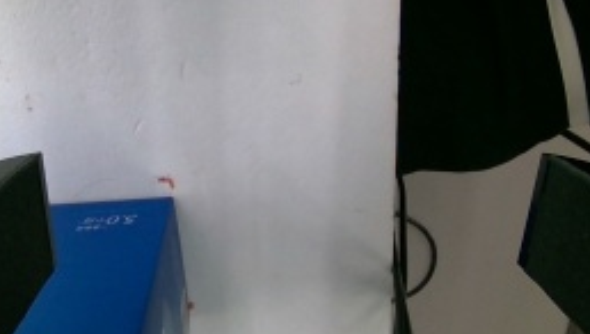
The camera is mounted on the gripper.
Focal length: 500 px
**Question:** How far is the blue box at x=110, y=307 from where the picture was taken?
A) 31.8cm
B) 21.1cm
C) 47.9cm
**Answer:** B

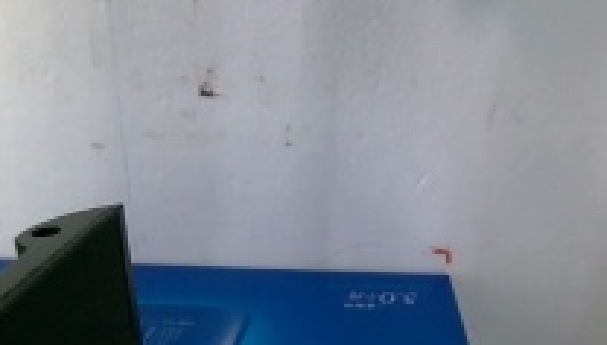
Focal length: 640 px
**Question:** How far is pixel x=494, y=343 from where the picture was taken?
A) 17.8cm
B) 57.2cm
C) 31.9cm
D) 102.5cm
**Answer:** C

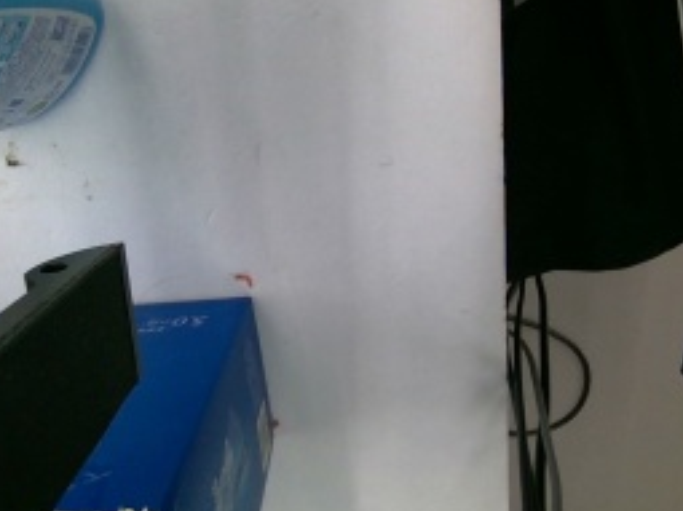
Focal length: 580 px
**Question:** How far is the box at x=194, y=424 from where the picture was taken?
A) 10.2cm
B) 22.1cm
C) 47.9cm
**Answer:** B

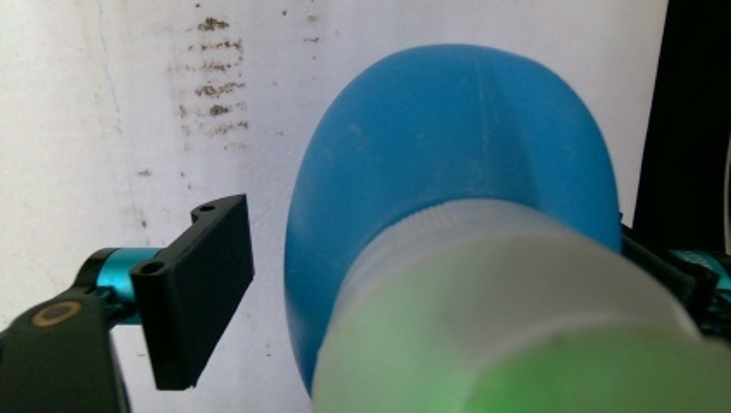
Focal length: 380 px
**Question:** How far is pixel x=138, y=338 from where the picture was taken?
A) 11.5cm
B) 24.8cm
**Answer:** B

